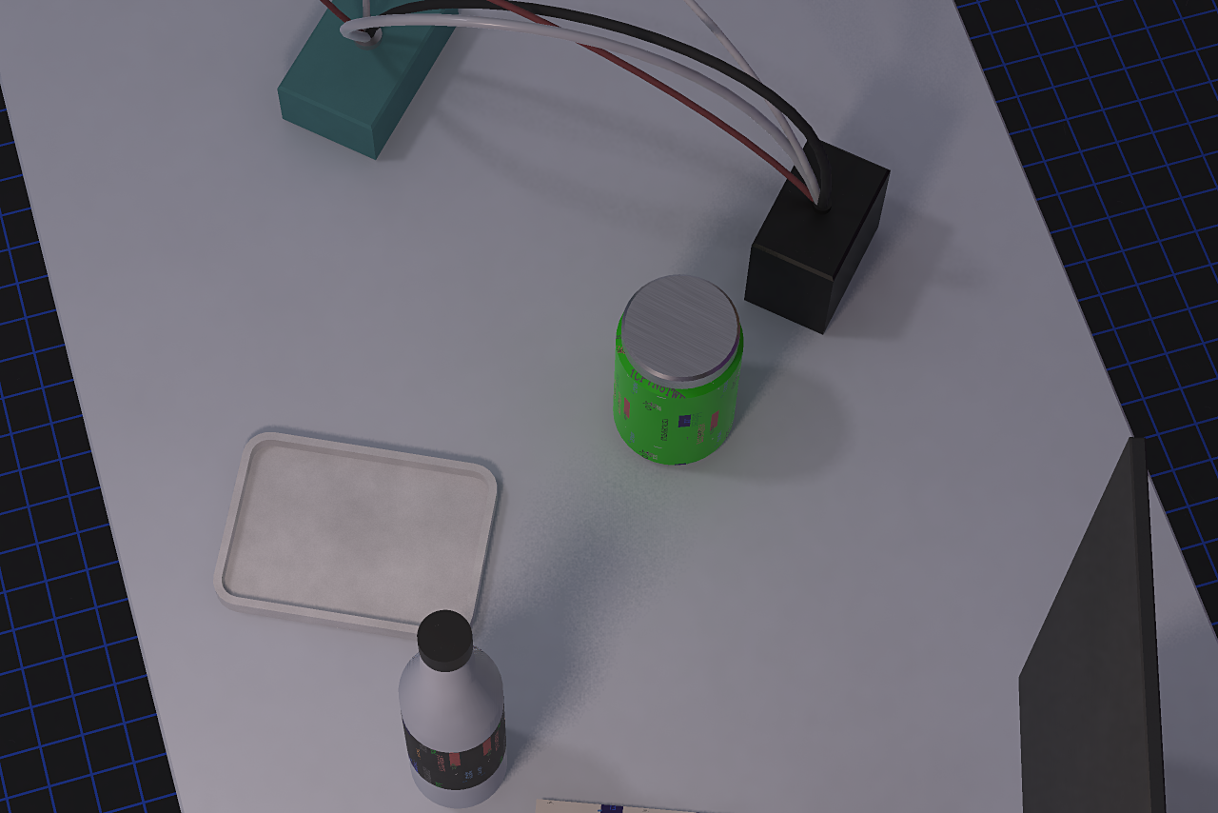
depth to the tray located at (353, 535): 179 cm
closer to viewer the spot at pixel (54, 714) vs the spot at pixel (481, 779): the spot at pixel (481, 779)
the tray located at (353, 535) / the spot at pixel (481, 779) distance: 20 cm
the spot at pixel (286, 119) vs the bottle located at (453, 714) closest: the bottle located at (453, 714)
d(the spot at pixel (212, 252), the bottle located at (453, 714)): 44 cm
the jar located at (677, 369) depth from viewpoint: 170 cm
